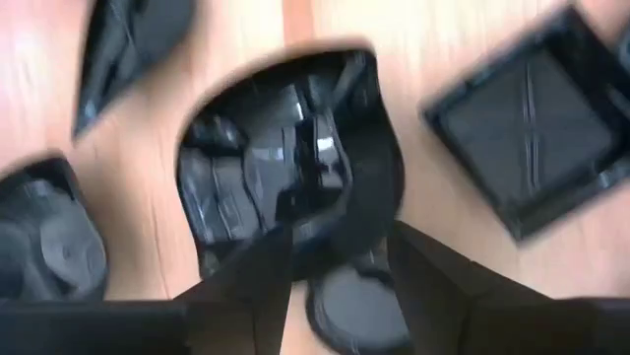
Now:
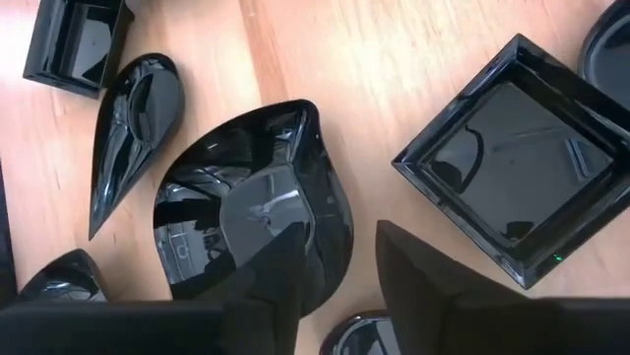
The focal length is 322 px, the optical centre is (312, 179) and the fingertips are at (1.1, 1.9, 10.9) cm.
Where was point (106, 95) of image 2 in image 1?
out of view
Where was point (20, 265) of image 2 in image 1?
out of view
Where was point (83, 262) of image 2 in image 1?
[62, 168]
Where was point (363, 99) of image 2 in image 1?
[392, 45]
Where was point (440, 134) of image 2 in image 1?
[468, 91]
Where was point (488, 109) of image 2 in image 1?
[522, 72]
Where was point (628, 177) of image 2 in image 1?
[626, 157]
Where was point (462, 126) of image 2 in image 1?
[491, 85]
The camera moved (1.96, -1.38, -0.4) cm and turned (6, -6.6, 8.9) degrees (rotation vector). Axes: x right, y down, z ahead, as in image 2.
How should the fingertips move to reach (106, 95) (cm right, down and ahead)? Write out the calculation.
Same point in image 1: out of view, so can't triangulate
Estimated depth ≈ 16.9 cm
Right of the camera = (x - centre x) × depth / focal length = (106 - 312) × 16.9 / 322 = -10.8 cm
Down from the camera = (y - centre y) × depth / focal length = (95 - 179) × 16.9 / 322 = -4.4 cm
From the fingertips = (right, down, depth) - fingertips = (-10.8, -4.4, 16.9) - (1.1, 1.9, 10.9) = (-11.9, -6.3, 6.0) cm
Is that point where the fingertips would close? no
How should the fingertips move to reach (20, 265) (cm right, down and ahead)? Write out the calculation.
Same point in image 1: out of view, so can't triangulate
Estimated depth ≈ 20.3 cm
Right of the camera ≈ -18.7 cm
Down from the camera ≈ 5.5 cm
From the fingertips = (right, down, depth) - fingertips = (-18.7, 5.5, 20.3) - (1.1, 1.9, 10.9) = (-19.8, 3.6, 9.4) cm
Is that point where the fingertips would close? no
